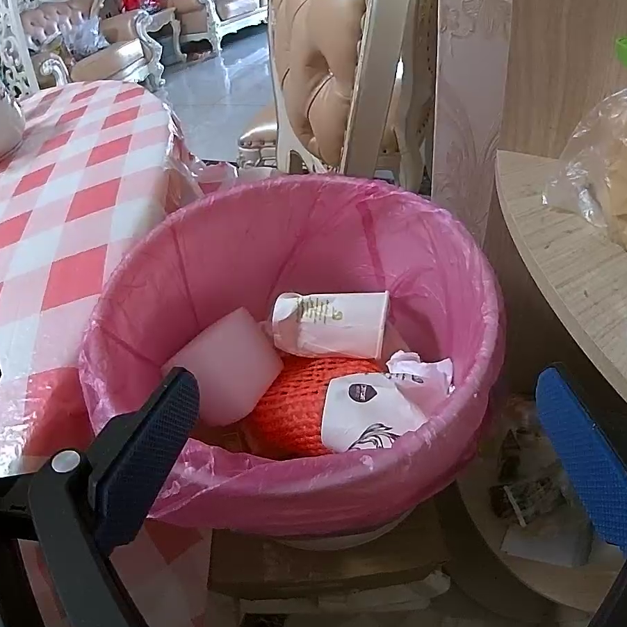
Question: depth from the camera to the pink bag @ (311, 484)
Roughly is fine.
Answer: 15 cm.

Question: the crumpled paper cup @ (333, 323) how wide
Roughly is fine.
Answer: Approximately 5 cm.

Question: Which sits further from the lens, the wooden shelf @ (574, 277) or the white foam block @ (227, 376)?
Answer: That's the white foam block.

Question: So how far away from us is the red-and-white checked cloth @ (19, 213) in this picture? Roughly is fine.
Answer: 34 cm, roughly.

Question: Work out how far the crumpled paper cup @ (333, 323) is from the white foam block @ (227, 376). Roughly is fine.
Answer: About 9 cm apart.

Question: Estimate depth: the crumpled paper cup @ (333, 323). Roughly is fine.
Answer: It's roughly 31 cm from the lens.

